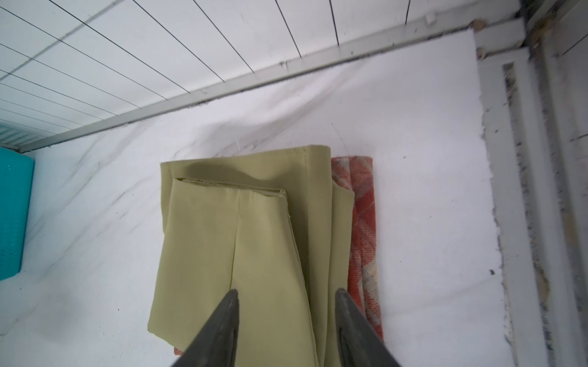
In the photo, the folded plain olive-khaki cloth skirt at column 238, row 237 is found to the left of the gripper.
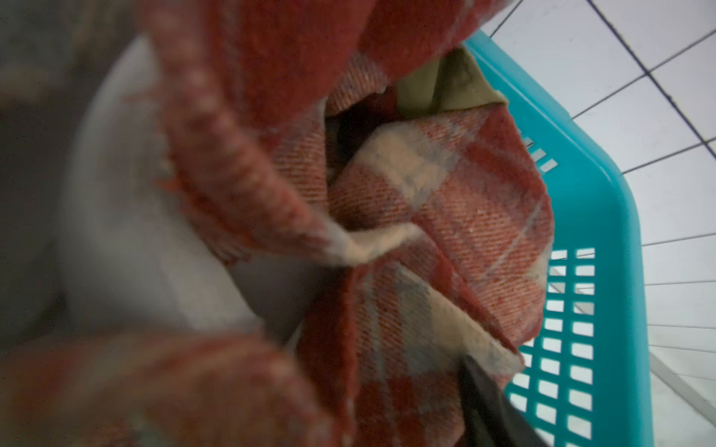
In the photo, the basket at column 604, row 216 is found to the right of the gripper.
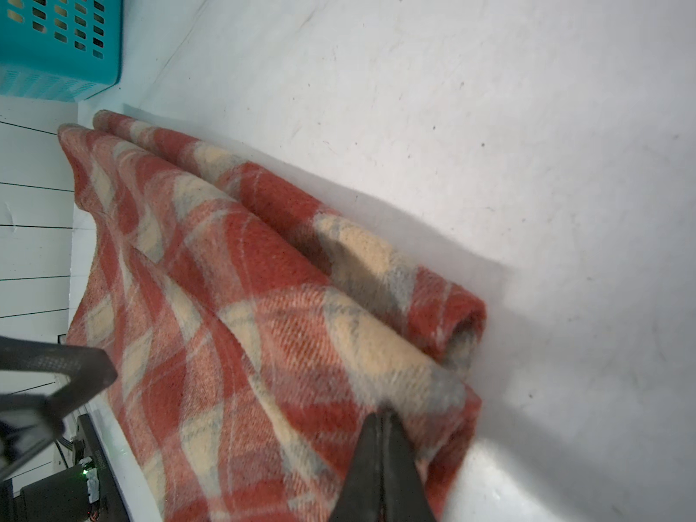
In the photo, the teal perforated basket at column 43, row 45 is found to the left of the gripper.
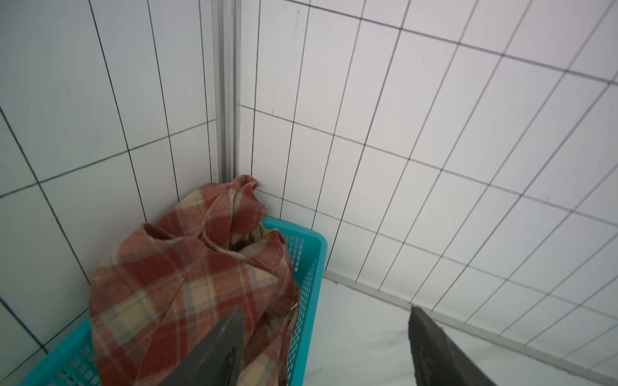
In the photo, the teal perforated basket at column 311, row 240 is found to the left of the gripper.
